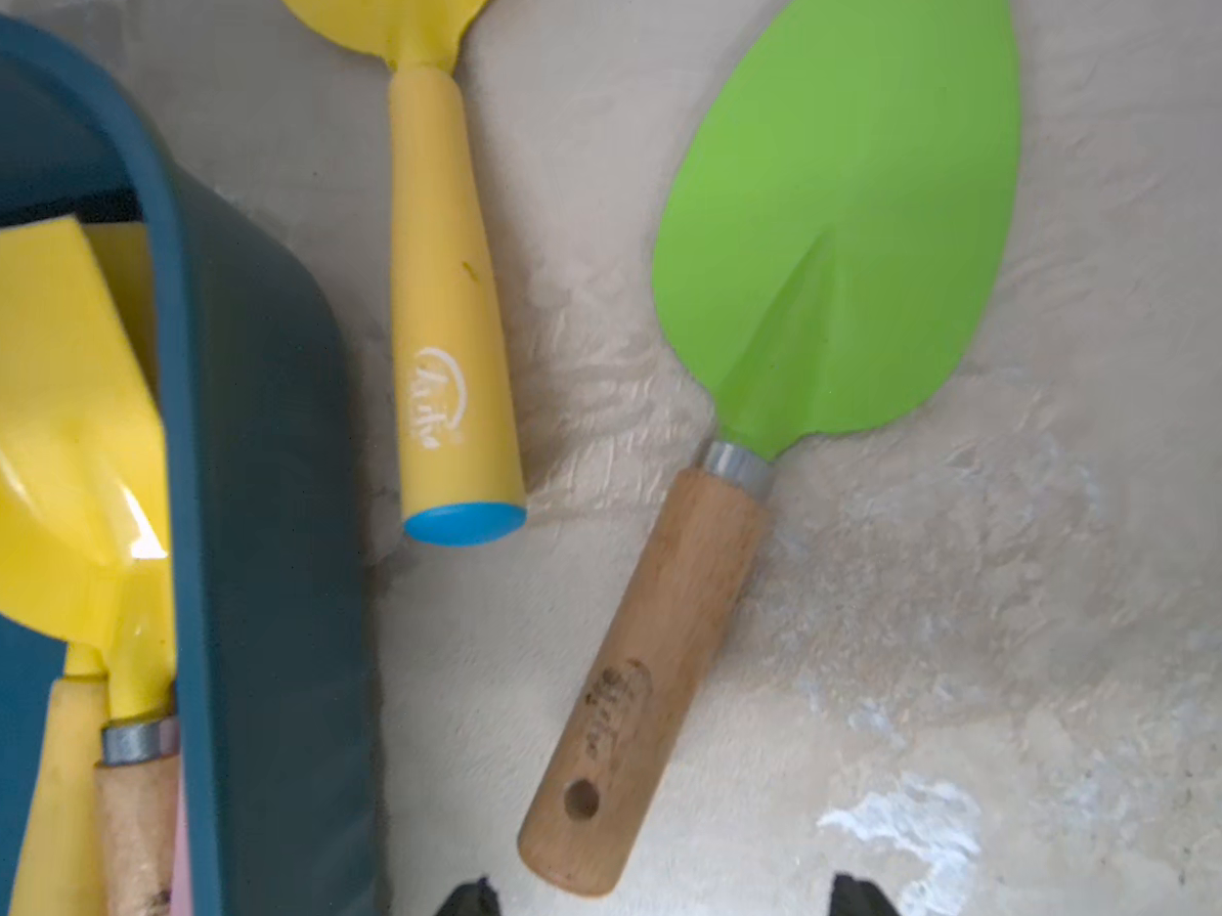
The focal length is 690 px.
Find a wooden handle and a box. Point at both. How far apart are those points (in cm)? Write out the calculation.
Wooden handle: pixel (648, 672), depth ~ 13.7 cm
Box: pixel (285, 461), depth ~ 14.0 cm
Difference in the image plane ~ 8.4 cm
Depth difference = 14.0 - 13.7 = 0.3 cm
Straight-line distance = sqrt(difference in the image plane**2 + depth difference**2) = sqrt(8.4**2 + 0.3**2) = 8.4 cm
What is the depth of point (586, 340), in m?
0.170
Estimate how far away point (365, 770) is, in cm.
16.3
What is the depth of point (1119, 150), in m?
0.152
